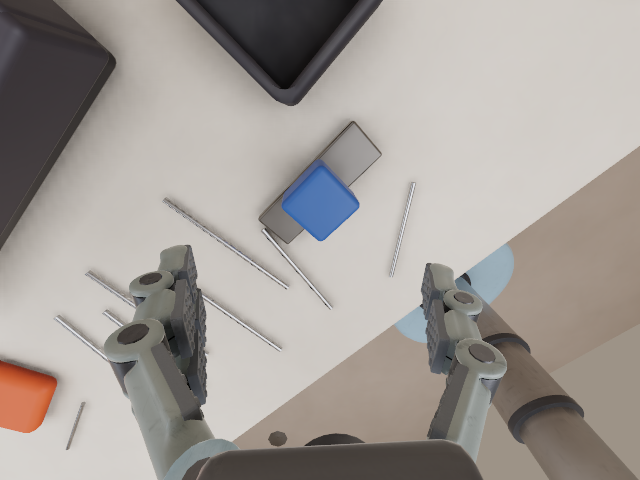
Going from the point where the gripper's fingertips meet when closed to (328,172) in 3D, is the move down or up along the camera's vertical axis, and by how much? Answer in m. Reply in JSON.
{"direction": "up", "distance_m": 0.074}

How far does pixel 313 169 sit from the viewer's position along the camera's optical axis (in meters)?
0.216

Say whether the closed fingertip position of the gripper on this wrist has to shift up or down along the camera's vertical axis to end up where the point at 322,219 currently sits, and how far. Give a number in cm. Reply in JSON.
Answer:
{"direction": "up", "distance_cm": 3.8}

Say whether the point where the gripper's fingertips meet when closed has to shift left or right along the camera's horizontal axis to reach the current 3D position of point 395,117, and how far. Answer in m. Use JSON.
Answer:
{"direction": "right", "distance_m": 0.078}

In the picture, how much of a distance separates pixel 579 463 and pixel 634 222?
4.225ft

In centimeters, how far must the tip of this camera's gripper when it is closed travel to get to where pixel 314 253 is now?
18.0

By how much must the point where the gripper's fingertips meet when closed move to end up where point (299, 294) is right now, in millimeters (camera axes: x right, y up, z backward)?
(-23, -50, -205)

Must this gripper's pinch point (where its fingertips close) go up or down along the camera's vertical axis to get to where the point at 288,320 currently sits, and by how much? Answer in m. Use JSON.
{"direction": "down", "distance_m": 0.089}

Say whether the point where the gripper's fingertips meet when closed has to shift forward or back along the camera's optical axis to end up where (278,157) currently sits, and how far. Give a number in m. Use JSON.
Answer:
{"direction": "forward", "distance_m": 0.130}

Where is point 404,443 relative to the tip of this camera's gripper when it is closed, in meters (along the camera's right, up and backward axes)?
(0.013, -0.003, 0.113)

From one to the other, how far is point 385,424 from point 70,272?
1.952 meters

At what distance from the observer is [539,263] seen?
1252mm

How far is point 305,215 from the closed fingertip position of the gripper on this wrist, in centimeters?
9.1

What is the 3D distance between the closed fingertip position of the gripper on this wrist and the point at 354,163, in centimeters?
16.1

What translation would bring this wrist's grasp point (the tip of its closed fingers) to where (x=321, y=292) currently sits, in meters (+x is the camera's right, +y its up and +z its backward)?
(0.005, -0.047, -0.205)

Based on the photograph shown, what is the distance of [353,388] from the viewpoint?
1558 millimetres

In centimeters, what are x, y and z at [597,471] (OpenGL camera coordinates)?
(44.7, -37.3, -43.3)

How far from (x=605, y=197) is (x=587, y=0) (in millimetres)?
1316

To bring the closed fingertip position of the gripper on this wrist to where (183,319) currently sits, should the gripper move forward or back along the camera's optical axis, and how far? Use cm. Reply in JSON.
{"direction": "back", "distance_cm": 5.7}

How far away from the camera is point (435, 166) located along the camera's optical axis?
0.943ft
